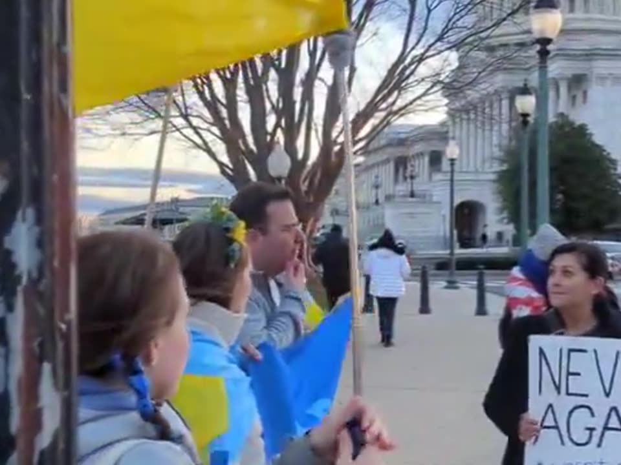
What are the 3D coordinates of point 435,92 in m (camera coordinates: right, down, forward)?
(2.47, -2.76, 24.57)

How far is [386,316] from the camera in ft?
64.1

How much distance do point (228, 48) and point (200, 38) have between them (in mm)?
184

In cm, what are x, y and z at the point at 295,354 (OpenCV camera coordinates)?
(-5, 45, 462)

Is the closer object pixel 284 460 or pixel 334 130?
pixel 284 460

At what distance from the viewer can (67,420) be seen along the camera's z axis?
1256 millimetres

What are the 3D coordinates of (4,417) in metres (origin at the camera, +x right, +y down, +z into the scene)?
(-0.28, 0.17, 1.16)

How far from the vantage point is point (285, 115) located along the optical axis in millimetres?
23716

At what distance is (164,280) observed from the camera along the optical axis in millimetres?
2185

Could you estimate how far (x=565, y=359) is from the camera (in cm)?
465

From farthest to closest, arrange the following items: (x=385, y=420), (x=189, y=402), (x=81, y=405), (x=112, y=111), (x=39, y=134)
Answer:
(x=112, y=111)
(x=385, y=420)
(x=189, y=402)
(x=81, y=405)
(x=39, y=134)

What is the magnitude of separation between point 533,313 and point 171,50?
214cm

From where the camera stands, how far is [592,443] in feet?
15.2

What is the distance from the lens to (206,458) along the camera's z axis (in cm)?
287

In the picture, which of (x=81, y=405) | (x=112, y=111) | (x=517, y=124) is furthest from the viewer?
(x=517, y=124)

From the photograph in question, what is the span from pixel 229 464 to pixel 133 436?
3.05 ft

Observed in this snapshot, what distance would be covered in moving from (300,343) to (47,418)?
3.45m

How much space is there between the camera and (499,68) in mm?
25246

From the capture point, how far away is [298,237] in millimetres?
4461

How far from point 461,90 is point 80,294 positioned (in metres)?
22.6

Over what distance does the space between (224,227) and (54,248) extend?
2203 mm

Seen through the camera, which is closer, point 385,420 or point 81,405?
point 81,405

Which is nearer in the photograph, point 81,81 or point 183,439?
point 183,439
